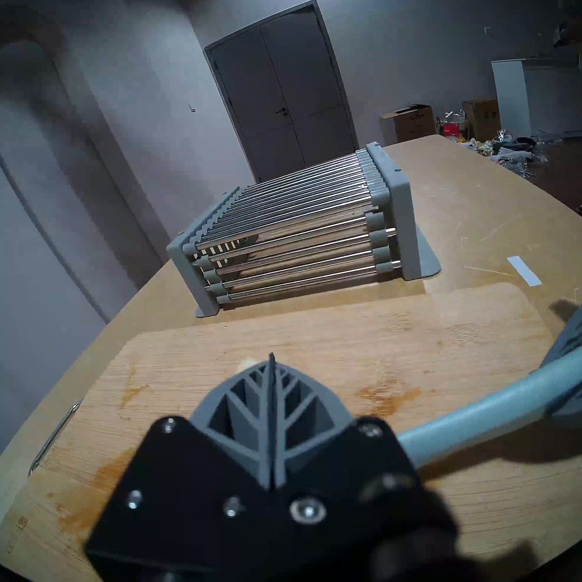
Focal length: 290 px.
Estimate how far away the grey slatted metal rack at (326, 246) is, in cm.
27.4
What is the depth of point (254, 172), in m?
4.29
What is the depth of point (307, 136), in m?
3.84
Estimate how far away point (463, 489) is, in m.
0.10
